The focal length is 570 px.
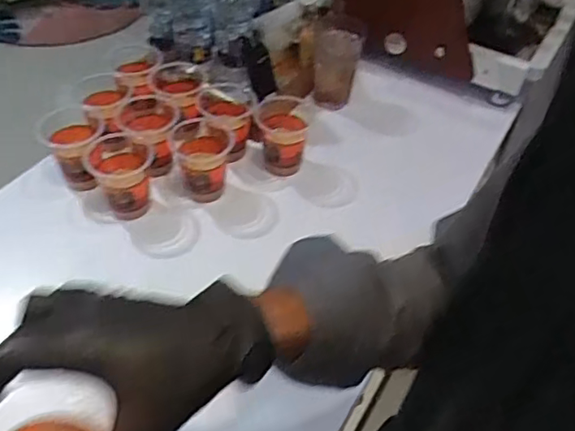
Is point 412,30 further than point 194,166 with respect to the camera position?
Yes

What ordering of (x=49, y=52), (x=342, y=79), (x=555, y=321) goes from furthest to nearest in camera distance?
(x=49, y=52)
(x=342, y=79)
(x=555, y=321)

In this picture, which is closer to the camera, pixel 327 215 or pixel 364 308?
pixel 364 308

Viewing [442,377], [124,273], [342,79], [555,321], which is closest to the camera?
[555,321]

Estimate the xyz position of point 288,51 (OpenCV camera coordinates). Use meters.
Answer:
(0.002, -0.304, 1.065)

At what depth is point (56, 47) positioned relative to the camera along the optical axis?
2.564 m

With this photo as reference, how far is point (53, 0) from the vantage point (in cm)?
245.8

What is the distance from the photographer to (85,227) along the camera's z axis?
31.27 inches

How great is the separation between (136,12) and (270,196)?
6.984ft

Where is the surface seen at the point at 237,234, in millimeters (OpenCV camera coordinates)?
(-71, 28, 817)

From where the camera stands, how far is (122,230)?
2.643ft

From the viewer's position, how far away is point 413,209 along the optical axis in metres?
0.891

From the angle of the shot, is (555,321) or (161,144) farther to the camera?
(161,144)

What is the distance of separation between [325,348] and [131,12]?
2554 mm

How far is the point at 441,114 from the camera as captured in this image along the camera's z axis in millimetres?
1021

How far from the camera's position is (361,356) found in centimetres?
41.8

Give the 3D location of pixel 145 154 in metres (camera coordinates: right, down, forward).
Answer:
(-0.200, -0.086, 0.813)

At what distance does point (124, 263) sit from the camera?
0.778 metres

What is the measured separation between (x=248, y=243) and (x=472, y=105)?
1.627ft

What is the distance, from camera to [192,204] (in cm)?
85.0

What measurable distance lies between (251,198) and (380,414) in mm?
371

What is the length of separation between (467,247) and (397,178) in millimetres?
500

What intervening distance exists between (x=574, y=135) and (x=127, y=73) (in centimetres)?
73.2
